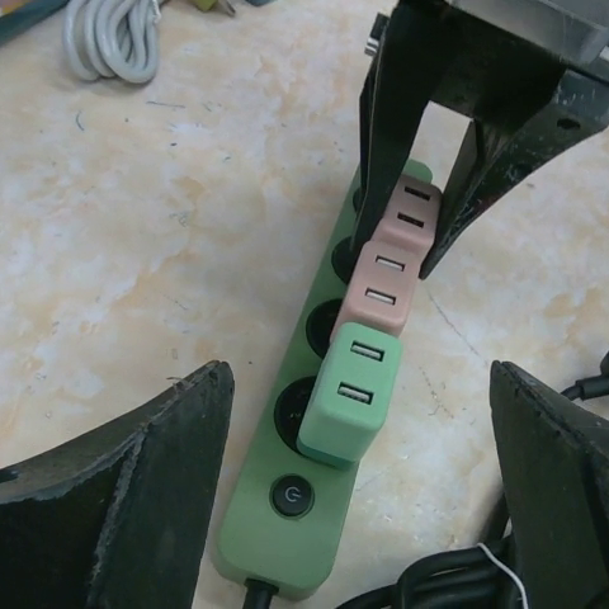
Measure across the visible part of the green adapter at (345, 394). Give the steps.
Physical span ≈ 2.7 cm
Edges: (314, 383), (387, 409)
Span in pixels = √((387 - 314)² + (409 - 383)²) = 77 px
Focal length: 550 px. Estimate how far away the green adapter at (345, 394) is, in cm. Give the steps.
Distance = focal length · physical span / span in pixels = 550 · 2.7 / 77 = 19.3 cm
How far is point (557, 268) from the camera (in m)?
0.360
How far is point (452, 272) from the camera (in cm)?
33.7
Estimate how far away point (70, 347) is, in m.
0.257
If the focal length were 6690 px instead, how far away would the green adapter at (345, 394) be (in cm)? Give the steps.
Distance = focal length · physical span / span in pixels = 6690 · 2.7 / 77 = 234.6 cm
